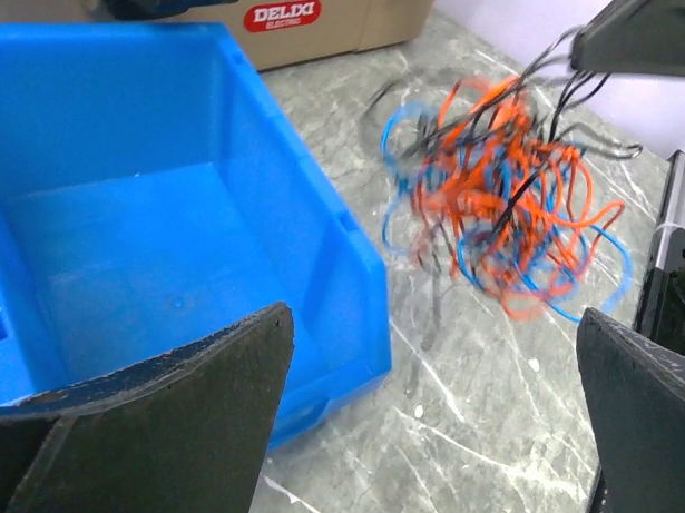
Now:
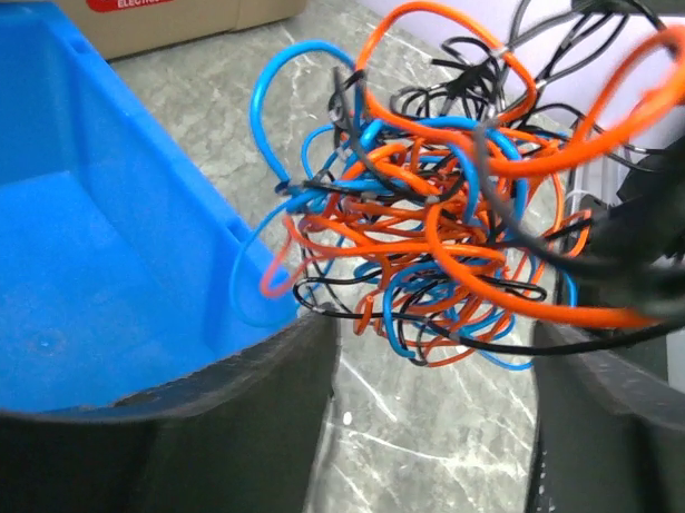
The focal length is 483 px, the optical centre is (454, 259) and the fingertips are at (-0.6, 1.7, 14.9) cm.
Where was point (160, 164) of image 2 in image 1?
[289, 159]
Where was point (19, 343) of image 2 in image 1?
[158, 302]
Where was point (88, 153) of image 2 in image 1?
[230, 148]
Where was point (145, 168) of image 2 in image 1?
[275, 163]
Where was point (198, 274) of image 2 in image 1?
[307, 256]
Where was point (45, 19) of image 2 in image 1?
[215, 36]
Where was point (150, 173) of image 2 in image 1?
[279, 167]
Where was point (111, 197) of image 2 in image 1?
[243, 188]
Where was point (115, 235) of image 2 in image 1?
[240, 220]
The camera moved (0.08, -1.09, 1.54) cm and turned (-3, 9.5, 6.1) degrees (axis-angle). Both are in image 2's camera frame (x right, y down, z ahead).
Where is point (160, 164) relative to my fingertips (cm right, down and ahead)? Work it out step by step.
Match in image 1: (289, 159)
Lens distortion: small, but the shift is too small to rely on once the turn is undone
Estimated depth: about 23.0 cm
Right of the camera = (x - centre x) * depth / focal length = (160 - 454) * 23.0 / 483 = -14.0 cm
Down from the camera = (y - centre y) * depth / focal length = (164 - 259) * 23.0 / 483 = -4.5 cm
Offset = (right, down, depth) - fingertips = (-14.0, -4.5, 23.0) - (-0.6, 1.7, 14.9) = (-13.4, -6.2, 8.1) cm
Between the fingers? no
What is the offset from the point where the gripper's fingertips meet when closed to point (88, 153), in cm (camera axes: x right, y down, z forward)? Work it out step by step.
Match in image 1: (230, 148)
Lens distortion: small, but the shift is too small to rely on once the turn is undone
Estimated depth: about 28.2 cm
Right of the camera: about -21.7 cm
Down from the camera: about -6.3 cm
Offset = (right, down, depth) - fingertips = (-21.7, -6.3, 28.2) - (-0.6, 1.7, 14.9) = (-21.1, -8.0, 13.3) cm
Between the fingers? no
